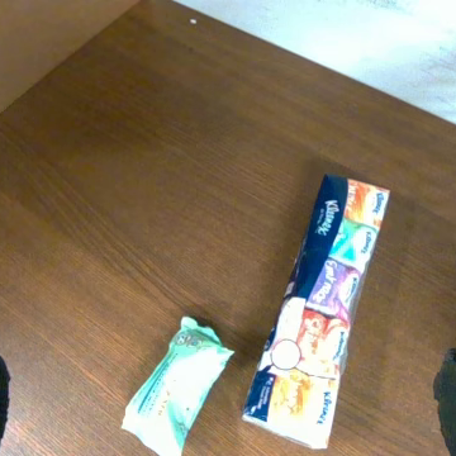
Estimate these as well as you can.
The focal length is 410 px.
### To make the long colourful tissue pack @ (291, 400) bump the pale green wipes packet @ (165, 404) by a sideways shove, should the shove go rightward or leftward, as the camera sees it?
Leftward

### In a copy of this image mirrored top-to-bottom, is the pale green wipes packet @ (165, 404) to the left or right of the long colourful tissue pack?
Left

